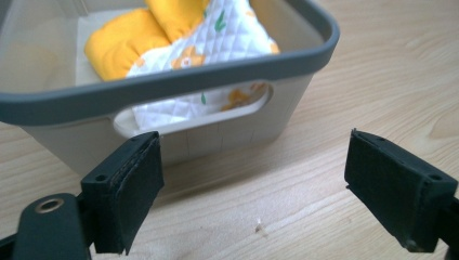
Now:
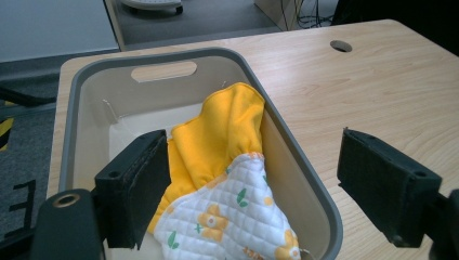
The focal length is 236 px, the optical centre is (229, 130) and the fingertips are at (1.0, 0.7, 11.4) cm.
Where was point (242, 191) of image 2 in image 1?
[220, 16]
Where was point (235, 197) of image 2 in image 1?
[213, 27]
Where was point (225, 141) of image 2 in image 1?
out of view
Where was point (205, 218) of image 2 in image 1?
[179, 62]
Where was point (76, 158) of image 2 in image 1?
out of view
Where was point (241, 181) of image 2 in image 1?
[220, 7]
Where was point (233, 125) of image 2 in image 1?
out of view
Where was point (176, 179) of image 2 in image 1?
[150, 37]
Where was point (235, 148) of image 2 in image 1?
out of view
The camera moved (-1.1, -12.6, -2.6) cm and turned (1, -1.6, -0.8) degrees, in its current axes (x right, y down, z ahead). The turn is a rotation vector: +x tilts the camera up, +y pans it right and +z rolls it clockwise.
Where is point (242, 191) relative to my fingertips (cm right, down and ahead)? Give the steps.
In image 1: (220, 16)
Lens distortion: small
Corrected for the turn = (220, 16) rotated by (-1, 1.6, 0.8) degrees = (228, 21)
Disparity in y = 21 - 191 = -170 px
Pixels from centre = 21 - 130 = -109 px
Depth = (focal length * move down - pixels from centre * move ahead) / disparity = (236 * (-12.6) - (-109) * (-2.6)) / (-170) = (-2973.6 - 283.4) / (-170) = -3257 / (-170) = 19.2 cm
Right of the camera = (x - centre x) * depth / focal length = (242 - 229) * 19.2 / 236 = 1.1 cm
Down from the camera = (y - centre y) * depth / focal length = (191 - 130) * 19.2 / 236 = 5.0 cm
From the fingertips = (right, down, depth) - fingertips = (1.1, 5.0, 19.2) - (1.0, 0.7, 11.4) = (0.1, 4.3, 7.8) cm
Between the fingers? no
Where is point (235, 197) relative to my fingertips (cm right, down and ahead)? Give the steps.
In image 1: (213, 27)
Lens distortion: small
Corrected for the turn = (213, 27) rotated by (-1, 1.6, 0.8) degrees = (221, 32)
Disparity in y = 32 - 197 = -165 px
Pixels from centre = 32 - 130 = -98 px
Depth = (focal length * move down - pixels from centre * move ahead) / disparity = (236 * (-12.6) - (-98) * (-2.6)) / (-165) = (-2973.6 - 254.8) / (-165) = -3228.4 / (-165) = 19.6 cm
Right of the camera = (x - centre x) * depth / focal length = (235 - 229) * 19.6 / 236 = 0.5 cm
Down from the camera = (y - centre y) * depth / focal length = (197 - 130) * 19.6 / 236 = 5.6 cm
From the fingertips = (right, down, depth) - fingertips = (0.5, 5.6, 19.6) - (1.0, 0.7, 11.4) = (-0.5, 4.9, 8.2) cm
Between the fingers? no
